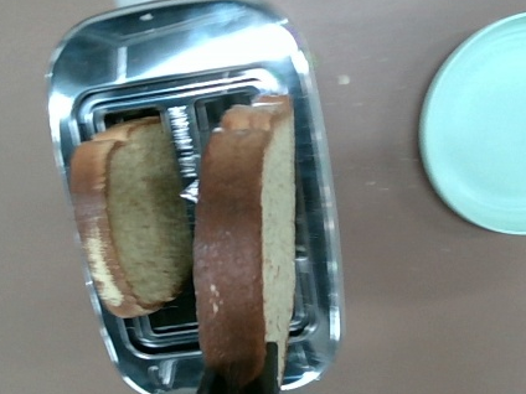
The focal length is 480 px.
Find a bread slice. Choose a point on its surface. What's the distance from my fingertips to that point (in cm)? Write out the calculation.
Where the fingertips would meet: pixel (243, 368), depth ≈ 16.4 cm
Bread slice: pixel (129, 213), depth ≈ 25.4 cm
Ahead = object depth − fingertip depth = 25.4 − 16.4 = 9.0 cm
Right of the fingertips ≈ -6.6 cm
Down from the fingertips ≈ -4.8 cm
Distance = √(ahead² + right² + down²) = √(9.0² + (-6.6)² + (-4.8)²) = 12.1 cm
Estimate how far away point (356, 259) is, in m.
0.483
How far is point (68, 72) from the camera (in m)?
0.266
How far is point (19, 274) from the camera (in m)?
0.493
